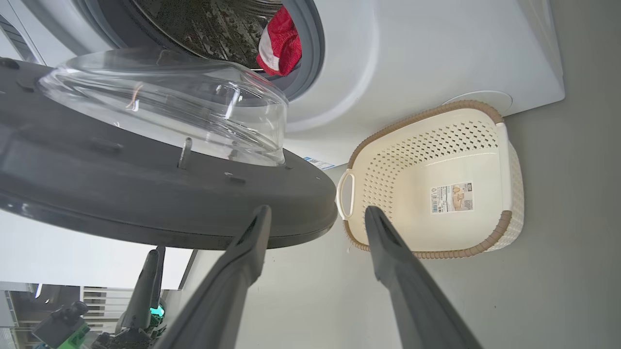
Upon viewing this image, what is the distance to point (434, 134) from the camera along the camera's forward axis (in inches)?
16.87

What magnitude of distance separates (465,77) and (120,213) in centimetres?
39.4

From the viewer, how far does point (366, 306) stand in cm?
55.3

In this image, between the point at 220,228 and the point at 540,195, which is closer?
the point at 220,228

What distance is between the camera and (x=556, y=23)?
1.219 ft

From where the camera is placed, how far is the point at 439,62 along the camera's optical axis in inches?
11.48

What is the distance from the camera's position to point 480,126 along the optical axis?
14.41 inches

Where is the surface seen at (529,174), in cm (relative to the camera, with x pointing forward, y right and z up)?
(36.4, 35.3, 0.0)

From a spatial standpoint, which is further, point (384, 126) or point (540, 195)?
point (384, 126)

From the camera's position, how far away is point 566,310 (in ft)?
0.955

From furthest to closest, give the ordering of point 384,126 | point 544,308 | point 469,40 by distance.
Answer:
point 384,126 > point 544,308 > point 469,40

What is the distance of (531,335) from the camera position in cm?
31.4

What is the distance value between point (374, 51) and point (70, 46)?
48.5cm

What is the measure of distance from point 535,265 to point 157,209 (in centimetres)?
47.9

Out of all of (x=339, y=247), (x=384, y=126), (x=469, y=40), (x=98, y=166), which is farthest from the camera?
(x=339, y=247)

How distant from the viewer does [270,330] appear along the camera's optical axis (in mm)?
863

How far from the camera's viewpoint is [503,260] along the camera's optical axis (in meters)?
0.366

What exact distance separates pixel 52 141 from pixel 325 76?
0.331 metres

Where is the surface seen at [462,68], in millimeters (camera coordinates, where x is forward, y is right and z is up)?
(296, 197, 135)

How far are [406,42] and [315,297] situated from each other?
0.685 metres

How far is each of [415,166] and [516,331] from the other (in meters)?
0.327

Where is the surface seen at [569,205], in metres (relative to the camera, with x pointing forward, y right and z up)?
(0.318, 0.371, -0.044)

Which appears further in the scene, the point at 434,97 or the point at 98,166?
the point at 434,97
